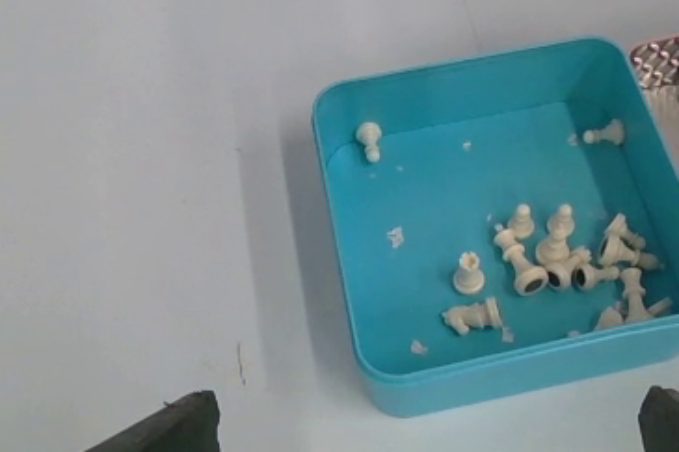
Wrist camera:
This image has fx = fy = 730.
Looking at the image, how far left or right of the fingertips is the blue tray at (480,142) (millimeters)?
right: 29mm
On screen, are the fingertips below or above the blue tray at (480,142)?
below
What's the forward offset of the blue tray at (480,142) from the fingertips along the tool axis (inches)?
roughly 11.6in
